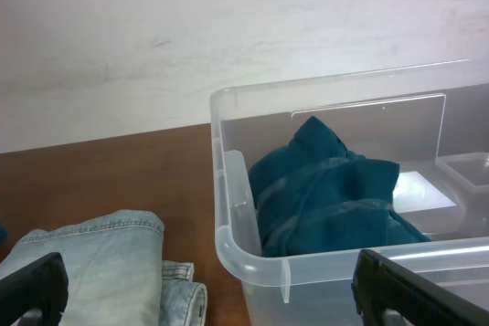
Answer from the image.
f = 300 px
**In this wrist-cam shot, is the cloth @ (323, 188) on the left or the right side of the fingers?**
To reach the cloth @ (323, 188), the hand has to go right.

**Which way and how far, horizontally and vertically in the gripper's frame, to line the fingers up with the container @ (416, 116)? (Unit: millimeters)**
To center the container @ (416, 116) on the tool axis, the gripper moves 259 mm right and 40 mm down.

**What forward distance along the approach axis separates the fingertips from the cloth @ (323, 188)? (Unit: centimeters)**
Ignoring sideways offset, the cloth @ (323, 188) is ahead of the fingertips along the gripper's axis by 16.8 cm.

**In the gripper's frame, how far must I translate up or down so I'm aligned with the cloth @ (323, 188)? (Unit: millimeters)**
For the arm to point straight at the cloth @ (323, 188), its up/down shift in the gripper's frame is 71 mm down.

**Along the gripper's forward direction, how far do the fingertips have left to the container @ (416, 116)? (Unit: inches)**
The approach-axis offset between the TCP and the container @ (416, 116) is 11.5 in.

